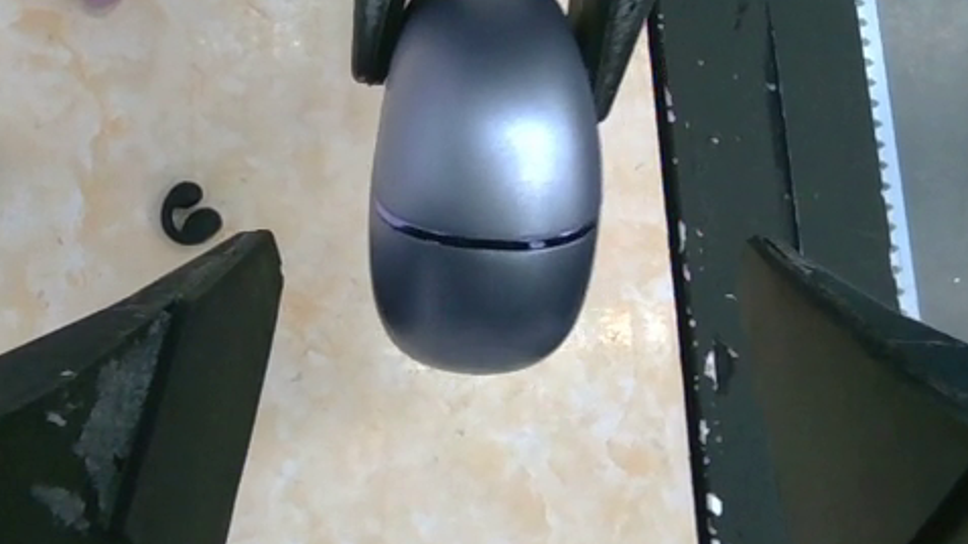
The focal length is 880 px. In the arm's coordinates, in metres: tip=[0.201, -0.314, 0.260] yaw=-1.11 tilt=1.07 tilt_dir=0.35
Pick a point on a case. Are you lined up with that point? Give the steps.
Case: at (481, 191)
Where the gripper would land, going straight down: (501, 262)
Offset right in the picture ≈ -0.014 m
Offset up in the picture ≈ 0.004 m
Picture right, in the arm's axes = (cos(yaw), sin(yaw)) = (cos(-1.11), sin(-1.11)) = (0.445, -0.896)
Picture up, in the arm's axes = (-sin(yaw), cos(yaw)) = (0.896, 0.445)
Move = offset right × picture right + offset up × picture up = -0.014 × (0.445, -0.896) + 0.004 × (0.896, 0.445) = (-0.003, 0.014) m
New position = tip + move = (0.201, -0.314) + (-0.003, 0.014) = (0.198, -0.300) m
Distance to move = √((-0.003)² + 0.014²) = 0.014 m
Lined up (within 0.02 m)? 0.014 < 0.02, so yes
